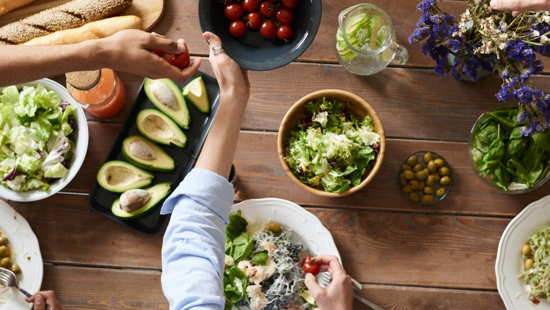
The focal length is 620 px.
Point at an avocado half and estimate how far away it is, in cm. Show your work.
Pixel: (148, 206)
Endpoints: (117, 215), (171, 185)
Span in pixels = √((171 - 117)² + (215 - 185)²) = 62 px
True span ≈ 11.6 cm
Distance = focal length × true span / span in pixels = 620 × 11.6 / 62 = 116.0 cm
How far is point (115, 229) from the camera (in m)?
1.19
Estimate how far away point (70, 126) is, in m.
1.15
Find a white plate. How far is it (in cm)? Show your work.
Pixel: (290, 222)
Endpoints: (244, 200), (341, 259)
Span in pixels = √((341 - 244)² + (259 - 200)²) = 114 px
True span ≈ 21.0 cm
Distance = focal length × true span / span in pixels = 620 × 21.0 / 114 = 114.2 cm
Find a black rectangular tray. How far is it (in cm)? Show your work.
Pixel: (175, 152)
Endpoints: (115, 220), (213, 77)
Span in pixels = √((213 - 115)² + (220 - 77)²) = 173 px
True span ≈ 33.1 cm
Distance = focal length × true span / span in pixels = 620 × 33.1 / 173 = 118.6 cm
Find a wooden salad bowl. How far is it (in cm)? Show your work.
Pixel: (354, 109)
Endpoints: (280, 126), (385, 143)
Span in pixels = √((385 - 280)² + (143 - 126)²) = 106 px
True span ≈ 19.0 cm
Distance = focal length × true span / span in pixels = 620 × 19.0 / 106 = 111.1 cm
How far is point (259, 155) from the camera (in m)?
1.20
